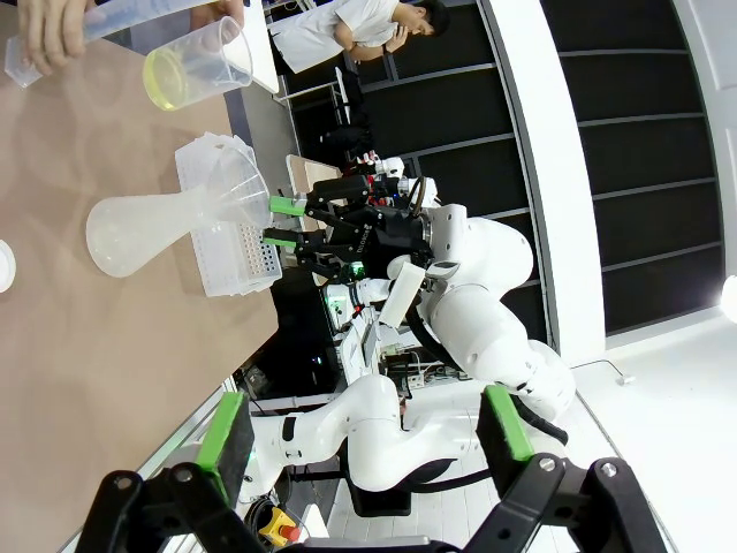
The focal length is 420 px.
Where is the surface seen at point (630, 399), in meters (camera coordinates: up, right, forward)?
(-1.133, 2.595, 3.424)

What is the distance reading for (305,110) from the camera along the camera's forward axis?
15.025 feet

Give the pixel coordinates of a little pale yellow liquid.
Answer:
(167, 83)

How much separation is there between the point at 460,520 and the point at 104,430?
2.984 metres

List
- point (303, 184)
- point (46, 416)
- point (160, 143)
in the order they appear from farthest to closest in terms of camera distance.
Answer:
1. point (303, 184)
2. point (160, 143)
3. point (46, 416)

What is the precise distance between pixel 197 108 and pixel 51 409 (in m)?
0.652

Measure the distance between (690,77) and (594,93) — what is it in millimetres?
1605

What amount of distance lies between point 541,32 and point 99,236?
16.776 ft

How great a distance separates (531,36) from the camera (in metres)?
3.976

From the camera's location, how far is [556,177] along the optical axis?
4283 mm

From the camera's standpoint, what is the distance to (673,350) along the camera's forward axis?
390.3 centimetres

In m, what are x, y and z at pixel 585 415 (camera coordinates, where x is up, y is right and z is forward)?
(-1.250, 2.084, 3.462)

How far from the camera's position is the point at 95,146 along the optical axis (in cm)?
45.3

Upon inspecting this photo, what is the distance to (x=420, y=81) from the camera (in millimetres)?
4565

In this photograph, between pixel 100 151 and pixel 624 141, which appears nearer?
pixel 100 151

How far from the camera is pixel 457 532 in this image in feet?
8.541

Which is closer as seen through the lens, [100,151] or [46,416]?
[46,416]

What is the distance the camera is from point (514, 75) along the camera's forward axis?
13.529ft
